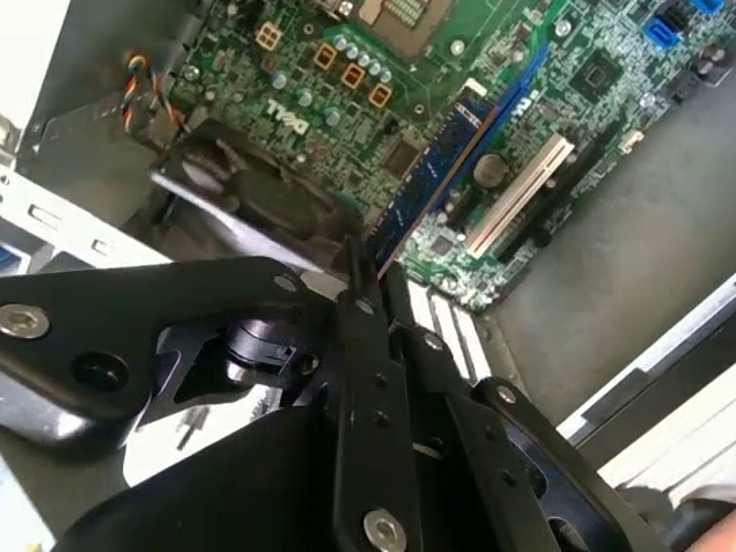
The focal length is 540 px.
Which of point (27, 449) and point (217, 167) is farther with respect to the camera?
point (217, 167)

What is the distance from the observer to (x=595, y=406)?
223mm

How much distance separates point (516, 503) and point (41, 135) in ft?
0.64

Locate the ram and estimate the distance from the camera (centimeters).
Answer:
(453, 140), 14.4 centimeters

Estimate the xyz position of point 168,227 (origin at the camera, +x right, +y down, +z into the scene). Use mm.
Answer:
(-75, -18, 197)

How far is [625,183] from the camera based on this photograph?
323 millimetres

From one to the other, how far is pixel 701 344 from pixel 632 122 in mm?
166

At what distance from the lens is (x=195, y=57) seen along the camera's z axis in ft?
0.98

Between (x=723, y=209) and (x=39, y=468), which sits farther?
(x=723, y=209)

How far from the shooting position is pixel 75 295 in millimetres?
77

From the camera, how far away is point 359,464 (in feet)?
0.23

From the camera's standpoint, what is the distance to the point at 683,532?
25.27 inches

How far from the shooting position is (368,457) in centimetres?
7.2

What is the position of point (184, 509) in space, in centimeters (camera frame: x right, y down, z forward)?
(-2.1, 2.7, 5.9)

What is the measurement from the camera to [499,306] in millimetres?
372

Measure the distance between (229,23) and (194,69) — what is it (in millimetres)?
32

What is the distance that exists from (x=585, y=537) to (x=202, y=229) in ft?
0.52

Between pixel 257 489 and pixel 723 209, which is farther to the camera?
pixel 723 209
